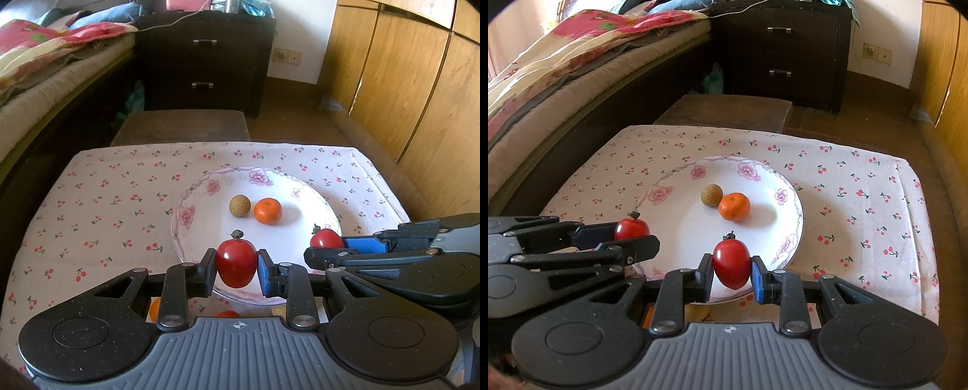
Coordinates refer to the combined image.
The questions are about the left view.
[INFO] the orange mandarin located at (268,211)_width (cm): 3
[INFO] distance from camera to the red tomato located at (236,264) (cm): 14
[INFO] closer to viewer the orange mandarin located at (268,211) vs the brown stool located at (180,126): orange mandarin
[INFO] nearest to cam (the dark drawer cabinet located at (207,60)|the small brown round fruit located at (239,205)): small brown round fruit
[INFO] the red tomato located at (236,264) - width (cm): 3
